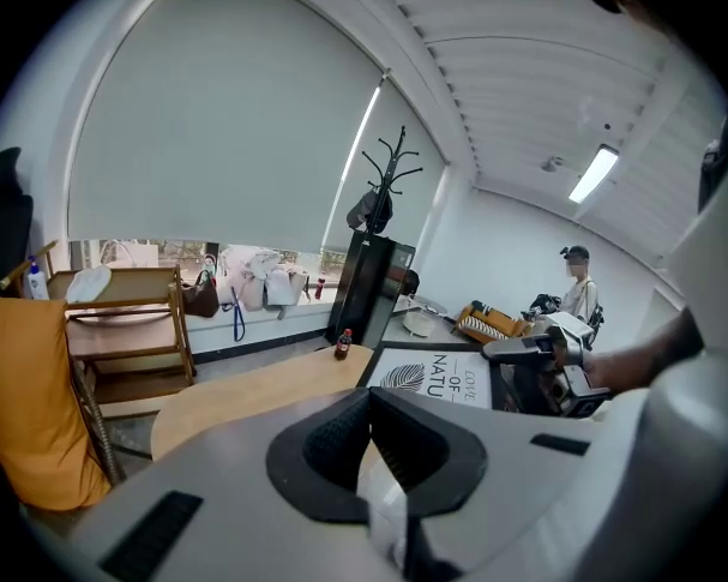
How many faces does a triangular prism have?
Five faces.

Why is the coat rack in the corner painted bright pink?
It isn't pink; the coat rack is black.

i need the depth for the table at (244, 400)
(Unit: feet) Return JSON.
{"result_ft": 1.5}

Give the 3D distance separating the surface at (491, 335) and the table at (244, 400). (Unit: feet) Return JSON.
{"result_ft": 10.0}

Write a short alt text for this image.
Fisheye view from a gripper of a bright room with a wooden table, a coat rack and a person in a cap in the background.

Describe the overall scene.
A wide-angle view shows a bright room with white walls, large windows covered by pale blinds, and a light wooden tabletop holding a bottle of dark drink. Along the windows are a wooden shelf cart, some bags and a black coat rack on a black cabinet. On the right, a person wearing a cap is in the background, and part of a robotic-looking device is near the table.

